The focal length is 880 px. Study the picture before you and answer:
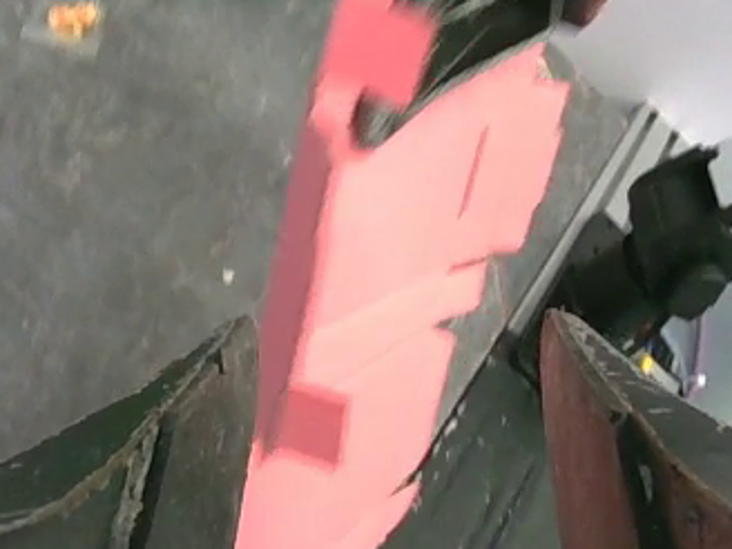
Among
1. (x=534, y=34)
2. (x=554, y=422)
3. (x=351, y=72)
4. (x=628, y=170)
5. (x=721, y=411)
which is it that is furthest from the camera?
(x=628, y=170)

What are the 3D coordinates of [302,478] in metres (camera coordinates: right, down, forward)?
(-0.020, 0.064, 0.281)

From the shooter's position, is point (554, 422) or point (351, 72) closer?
point (554, 422)

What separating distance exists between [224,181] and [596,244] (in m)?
0.313

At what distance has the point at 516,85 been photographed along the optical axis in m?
0.307

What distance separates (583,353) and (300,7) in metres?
0.551

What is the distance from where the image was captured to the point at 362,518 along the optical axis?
340 mm

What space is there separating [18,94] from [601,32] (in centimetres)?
56.3

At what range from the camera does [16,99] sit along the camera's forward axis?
0.466 metres

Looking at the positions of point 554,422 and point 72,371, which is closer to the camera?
point 554,422

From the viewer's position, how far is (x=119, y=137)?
0.491 metres

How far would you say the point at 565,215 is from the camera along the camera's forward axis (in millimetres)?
690

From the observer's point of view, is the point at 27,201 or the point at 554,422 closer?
the point at 554,422

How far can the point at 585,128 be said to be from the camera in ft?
2.529

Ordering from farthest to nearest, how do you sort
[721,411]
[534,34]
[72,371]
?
1. [721,411]
2. [72,371]
3. [534,34]

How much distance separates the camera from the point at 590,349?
0.126m

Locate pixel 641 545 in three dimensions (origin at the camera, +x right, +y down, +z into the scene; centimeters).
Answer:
(2.7, 2.7, 8.7)

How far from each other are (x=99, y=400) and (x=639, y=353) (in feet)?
1.324

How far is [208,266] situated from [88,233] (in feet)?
0.217

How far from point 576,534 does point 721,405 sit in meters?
0.624

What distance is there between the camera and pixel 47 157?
1.512 ft

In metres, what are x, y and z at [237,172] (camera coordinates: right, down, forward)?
(-0.076, -0.061, 0.525)

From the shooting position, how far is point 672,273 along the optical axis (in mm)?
541
